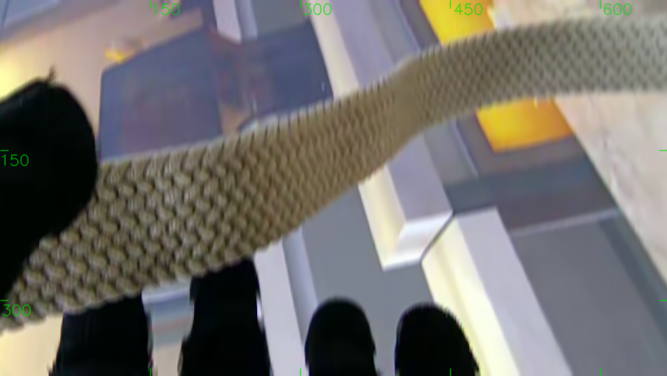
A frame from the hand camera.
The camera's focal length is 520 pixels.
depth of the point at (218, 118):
517mm
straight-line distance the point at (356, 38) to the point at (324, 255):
237mm
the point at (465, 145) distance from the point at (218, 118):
233mm
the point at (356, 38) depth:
546mm
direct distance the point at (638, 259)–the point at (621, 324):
54mm
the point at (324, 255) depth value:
438mm
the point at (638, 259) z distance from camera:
424mm
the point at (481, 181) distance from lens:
464mm
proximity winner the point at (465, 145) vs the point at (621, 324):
the point at (621, 324)
